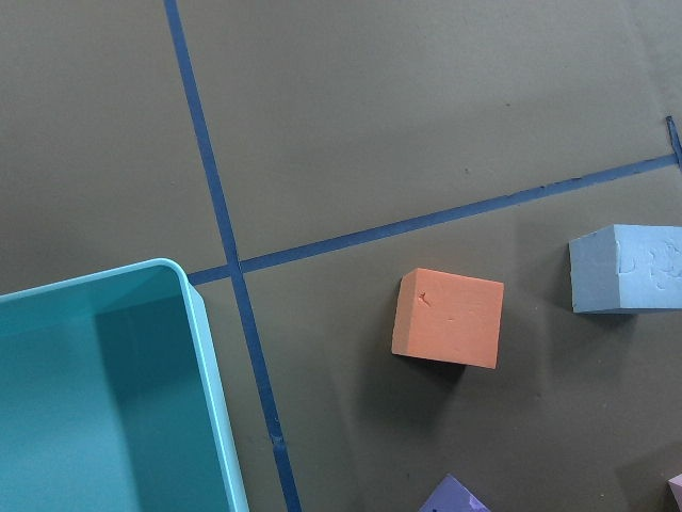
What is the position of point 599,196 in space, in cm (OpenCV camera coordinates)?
(22.3, -5.4, 42.9)

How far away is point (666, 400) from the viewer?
408 mm

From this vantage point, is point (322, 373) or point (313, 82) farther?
point (313, 82)

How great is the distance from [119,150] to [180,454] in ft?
0.78

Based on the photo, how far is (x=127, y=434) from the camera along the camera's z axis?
361 mm

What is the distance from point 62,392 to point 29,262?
0.329 ft

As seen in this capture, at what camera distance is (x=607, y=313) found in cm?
39.8

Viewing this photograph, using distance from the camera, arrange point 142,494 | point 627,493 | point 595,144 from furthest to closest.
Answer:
1. point 595,144
2. point 627,493
3. point 142,494

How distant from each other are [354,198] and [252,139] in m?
0.10

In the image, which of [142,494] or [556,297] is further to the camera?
[556,297]

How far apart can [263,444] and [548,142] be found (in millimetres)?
344

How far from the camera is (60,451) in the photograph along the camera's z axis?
0.35m

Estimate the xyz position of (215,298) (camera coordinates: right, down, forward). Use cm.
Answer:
(-9.8, 3.0, 38.5)

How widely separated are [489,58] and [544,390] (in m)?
0.29

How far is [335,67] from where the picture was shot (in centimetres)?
42.2

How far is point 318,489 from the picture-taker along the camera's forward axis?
37.1cm

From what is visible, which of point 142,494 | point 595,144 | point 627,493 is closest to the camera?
point 142,494

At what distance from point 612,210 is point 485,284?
0.17 m

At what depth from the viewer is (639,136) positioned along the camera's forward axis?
441 millimetres

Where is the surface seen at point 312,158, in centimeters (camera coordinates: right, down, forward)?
(-2.4, -8.3, 40.9)

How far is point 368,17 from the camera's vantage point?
432 mm

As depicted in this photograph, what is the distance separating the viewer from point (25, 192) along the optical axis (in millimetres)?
381
